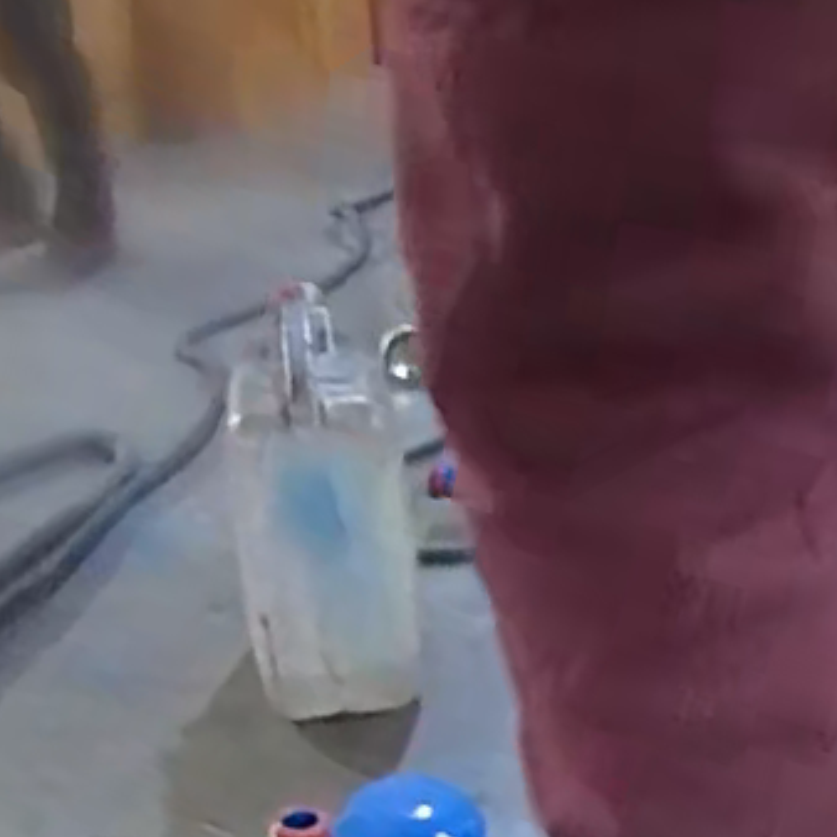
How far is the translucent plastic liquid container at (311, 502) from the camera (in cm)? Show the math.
Opposite edges: (286, 287), (347, 717)
True size ≈ 30.6 cm
Size in pixels = sqrt((347 - 286)^2 + (717 - 287)^2) = 434 px
Focal length ≈ 1400 px
Distance from the camera = focal length * true size / size in pixels = 1400 * 30.6 / 434 = 98.7 cm
